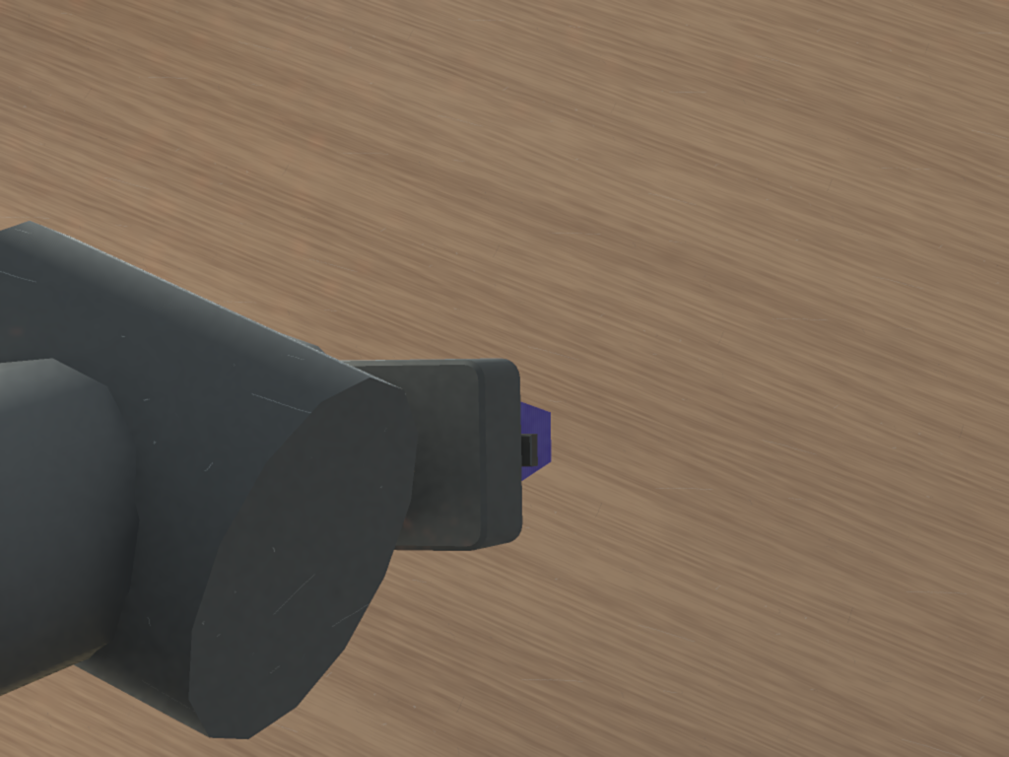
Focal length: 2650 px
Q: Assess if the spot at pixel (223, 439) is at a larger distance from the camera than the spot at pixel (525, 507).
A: No.
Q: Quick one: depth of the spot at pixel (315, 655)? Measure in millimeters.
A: Approx. 698mm.
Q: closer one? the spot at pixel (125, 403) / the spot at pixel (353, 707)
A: The spot at pixel (125, 403).
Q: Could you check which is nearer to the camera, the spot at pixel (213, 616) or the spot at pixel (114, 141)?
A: The spot at pixel (213, 616).
